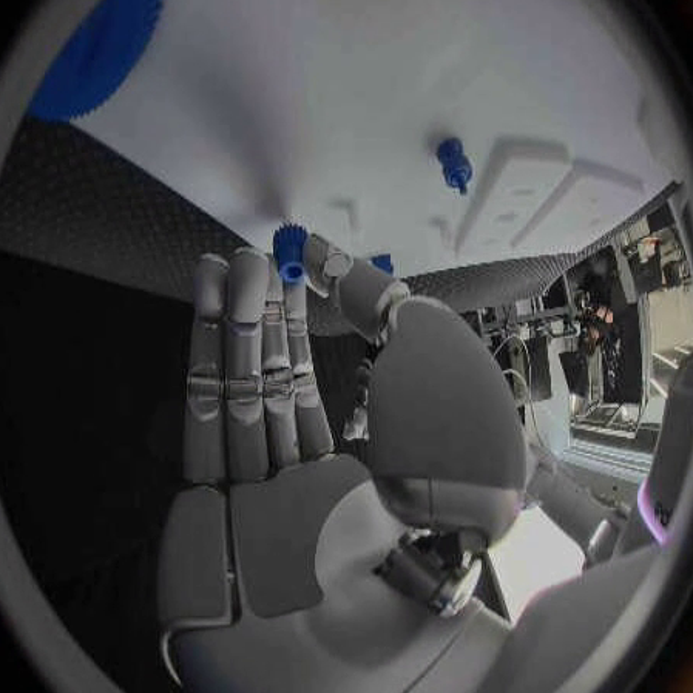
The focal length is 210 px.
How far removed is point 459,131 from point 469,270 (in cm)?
21.4

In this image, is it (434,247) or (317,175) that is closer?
(317,175)

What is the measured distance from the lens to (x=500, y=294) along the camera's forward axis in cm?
38.9

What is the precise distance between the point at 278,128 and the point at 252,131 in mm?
11

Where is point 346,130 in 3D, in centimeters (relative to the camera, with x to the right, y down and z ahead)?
(0.1, -7.1, 6.8)

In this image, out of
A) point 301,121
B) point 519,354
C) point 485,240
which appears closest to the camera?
point 301,121

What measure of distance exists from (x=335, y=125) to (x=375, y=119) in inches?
0.65

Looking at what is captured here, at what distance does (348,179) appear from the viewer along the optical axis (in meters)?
0.095

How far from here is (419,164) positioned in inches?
3.43

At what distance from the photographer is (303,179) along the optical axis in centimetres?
9.0

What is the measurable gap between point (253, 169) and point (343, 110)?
0.046 m

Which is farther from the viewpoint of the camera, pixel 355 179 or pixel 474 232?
pixel 474 232

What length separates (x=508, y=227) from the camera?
0.435 ft

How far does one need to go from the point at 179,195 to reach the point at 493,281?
41.0 centimetres

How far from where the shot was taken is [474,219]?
12.4 cm

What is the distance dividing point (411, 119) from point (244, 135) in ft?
0.224

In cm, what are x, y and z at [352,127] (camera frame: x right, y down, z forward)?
(0.4, -7.2, 6.7)

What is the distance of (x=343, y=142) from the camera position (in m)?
0.073

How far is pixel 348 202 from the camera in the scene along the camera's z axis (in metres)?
0.112

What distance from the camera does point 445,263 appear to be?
8.39 inches

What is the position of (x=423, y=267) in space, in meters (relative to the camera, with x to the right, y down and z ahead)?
(0.088, -0.071, 0.221)

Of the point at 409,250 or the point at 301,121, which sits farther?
the point at 409,250

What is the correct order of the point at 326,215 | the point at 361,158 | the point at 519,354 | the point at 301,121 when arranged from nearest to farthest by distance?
1. the point at 301,121
2. the point at 361,158
3. the point at 326,215
4. the point at 519,354
